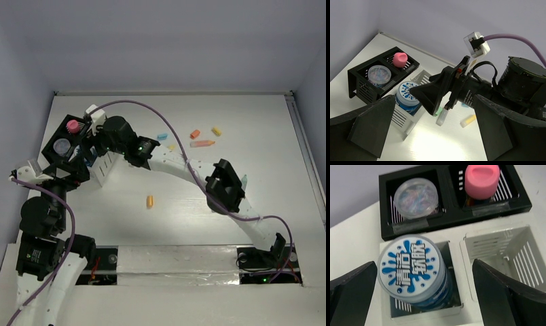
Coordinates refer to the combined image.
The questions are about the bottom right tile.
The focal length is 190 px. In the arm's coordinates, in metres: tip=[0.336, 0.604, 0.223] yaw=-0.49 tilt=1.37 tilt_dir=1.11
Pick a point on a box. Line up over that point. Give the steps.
Box: pixel (460, 277)
Where the gripper would land: (428, 272)
Offset right in the image: about 0.029 m
Offset up in the image: about 0.004 m
Image right, in the arm's axes = (cos(yaw), sin(yaw)) = (cos(-0.49), sin(-0.49)) = (0.882, -0.471)
Image up, in the arm's axes = (-sin(yaw), cos(yaw)) = (0.471, 0.882)
Move = offset right * image right + offset up * image up = 0.029 * (0.882, -0.471) + 0.004 * (0.471, 0.882) = (0.027, -0.010) m
Goal = tip + move = (0.336, 0.604) + (0.027, -0.010) = (0.363, 0.594) m
Distance to move = sqrt(0.027^2 + (-0.010)^2) = 0.029 m
Lined up before moving (within 0.02 m)? 0.029 >= 0.02, so no
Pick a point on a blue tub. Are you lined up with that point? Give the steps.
Blue tub: pixel (411, 267)
Where the gripper would land: (428, 272)
Offset right in the image: about -0.015 m
Offset up in the image: about 0.005 m
Image right, in the arm's axes = (cos(yaw), sin(yaw)) = (cos(-0.49), sin(-0.49)) = (0.882, -0.471)
Image up, in the arm's axes = (-sin(yaw), cos(yaw)) = (0.471, 0.882)
Move = offset right * image right + offset up * image up = -0.015 * (0.882, -0.471) + 0.005 * (0.471, 0.882) = (-0.011, 0.011) m
Goal = tip + move = (0.336, 0.604) + (-0.011, 0.011) = (0.325, 0.615) m
Distance to move = sqrt((-0.011)^2 + 0.011^2) = 0.016 m
Lined up (within 0.02 m)? 0.016 < 0.02, so yes
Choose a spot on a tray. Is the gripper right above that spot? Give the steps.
Tray: pixel (446, 190)
Where the gripper would land: (428, 272)
Offset right in the image: about 0.021 m
Offset up in the image: about 0.121 m
Image right, in the arm's axes = (cos(yaw), sin(yaw)) = (cos(-0.49), sin(-0.49)) = (0.882, -0.471)
Image up, in the arm's axes = (-sin(yaw), cos(yaw)) = (0.471, 0.882)
Move = offset right * image right + offset up * image up = 0.021 * (0.882, -0.471) + 0.121 * (0.471, 0.882) = (0.076, 0.097) m
Goal = tip + move = (0.336, 0.604) + (0.076, 0.097) = (0.412, 0.701) m
Distance to move = sqrt(0.076^2 + 0.097^2) = 0.123 m
Lined up (within 0.02 m)? 0.123 >= 0.02, so no
